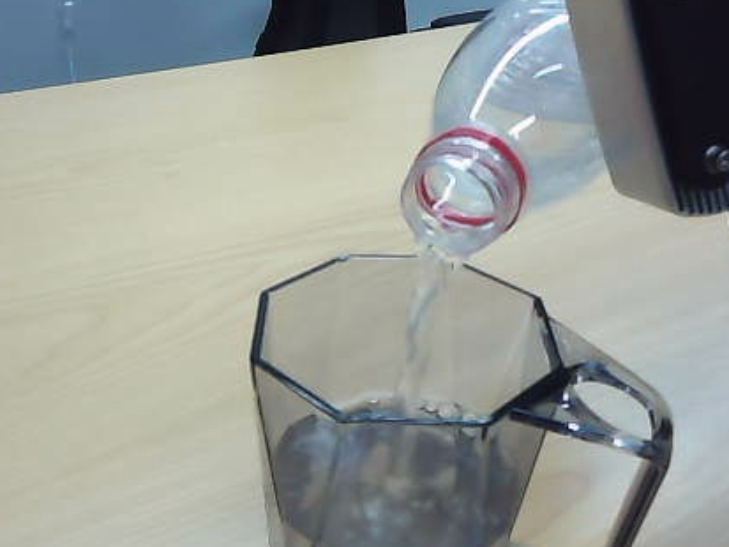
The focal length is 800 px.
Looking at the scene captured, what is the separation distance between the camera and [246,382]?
1.148ft

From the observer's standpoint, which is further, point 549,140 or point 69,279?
point 69,279

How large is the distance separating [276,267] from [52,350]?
12.9cm

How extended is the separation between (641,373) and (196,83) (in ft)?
1.604

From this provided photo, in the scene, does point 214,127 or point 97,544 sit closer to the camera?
point 97,544

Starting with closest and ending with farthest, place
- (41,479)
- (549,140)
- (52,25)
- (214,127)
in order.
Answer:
(549,140) → (41,479) → (214,127) → (52,25)

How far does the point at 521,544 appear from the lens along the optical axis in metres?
0.279

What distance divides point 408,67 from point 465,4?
1592 mm

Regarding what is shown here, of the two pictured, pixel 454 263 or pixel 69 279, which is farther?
pixel 69 279

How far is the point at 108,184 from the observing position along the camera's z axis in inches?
20.59

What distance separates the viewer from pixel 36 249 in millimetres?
445

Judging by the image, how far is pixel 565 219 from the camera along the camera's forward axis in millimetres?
503

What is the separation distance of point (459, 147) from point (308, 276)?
0.179 feet

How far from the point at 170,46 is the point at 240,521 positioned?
6.014ft

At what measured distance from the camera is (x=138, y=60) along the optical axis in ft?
6.292

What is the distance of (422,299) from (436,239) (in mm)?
22

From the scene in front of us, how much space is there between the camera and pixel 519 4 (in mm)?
238

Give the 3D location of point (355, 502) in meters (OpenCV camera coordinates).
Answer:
(-0.002, 0.056, 0.195)

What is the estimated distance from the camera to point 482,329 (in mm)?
235

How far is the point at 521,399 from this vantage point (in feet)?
0.609

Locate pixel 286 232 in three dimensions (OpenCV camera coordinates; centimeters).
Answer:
(-4.6, -2.5, 47.5)

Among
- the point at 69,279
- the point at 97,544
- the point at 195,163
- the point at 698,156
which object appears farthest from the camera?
the point at 195,163

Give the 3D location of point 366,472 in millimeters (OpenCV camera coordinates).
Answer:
(0, 47, 188)
